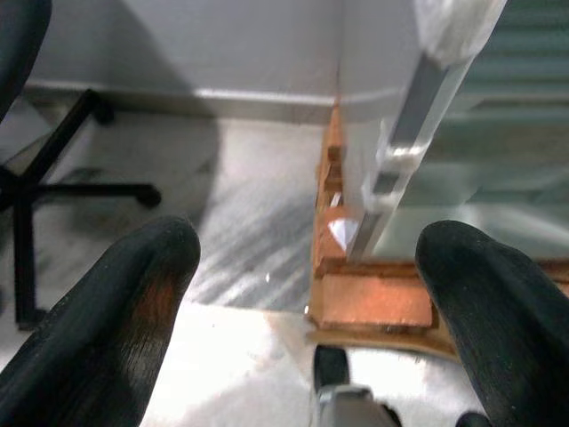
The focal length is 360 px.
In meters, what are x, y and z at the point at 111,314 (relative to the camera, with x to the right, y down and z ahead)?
(-0.030, 0.017, 0.061)

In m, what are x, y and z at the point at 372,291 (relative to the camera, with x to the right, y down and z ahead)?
(0.159, 0.147, 0.679)

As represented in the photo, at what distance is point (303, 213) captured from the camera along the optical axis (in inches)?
33.26

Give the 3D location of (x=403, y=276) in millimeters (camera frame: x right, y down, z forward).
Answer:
(216, 119, 679)

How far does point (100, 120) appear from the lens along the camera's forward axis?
3.203ft

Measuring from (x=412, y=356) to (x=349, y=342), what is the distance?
0.440 feet

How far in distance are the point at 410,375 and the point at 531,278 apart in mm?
707

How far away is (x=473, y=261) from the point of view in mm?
79

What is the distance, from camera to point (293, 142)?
0.913m

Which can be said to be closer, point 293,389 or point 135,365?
point 135,365

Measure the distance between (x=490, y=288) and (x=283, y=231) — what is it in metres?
0.763

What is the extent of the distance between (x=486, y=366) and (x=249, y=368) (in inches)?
27.72

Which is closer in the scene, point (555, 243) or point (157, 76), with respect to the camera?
point (555, 243)

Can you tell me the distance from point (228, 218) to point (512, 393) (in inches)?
31.95

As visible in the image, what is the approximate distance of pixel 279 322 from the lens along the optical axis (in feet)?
2.436

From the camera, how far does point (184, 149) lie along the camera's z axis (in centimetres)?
93.3

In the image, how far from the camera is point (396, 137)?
25.5 cm

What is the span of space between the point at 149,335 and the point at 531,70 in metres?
0.396

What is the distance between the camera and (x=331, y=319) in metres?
0.668

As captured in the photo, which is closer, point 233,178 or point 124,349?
point 124,349

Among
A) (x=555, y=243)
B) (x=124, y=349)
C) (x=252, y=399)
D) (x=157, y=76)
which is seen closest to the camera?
(x=124, y=349)

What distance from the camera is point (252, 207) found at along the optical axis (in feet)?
2.823

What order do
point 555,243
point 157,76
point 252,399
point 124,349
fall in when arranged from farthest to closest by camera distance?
point 157,76 → point 252,399 → point 555,243 → point 124,349
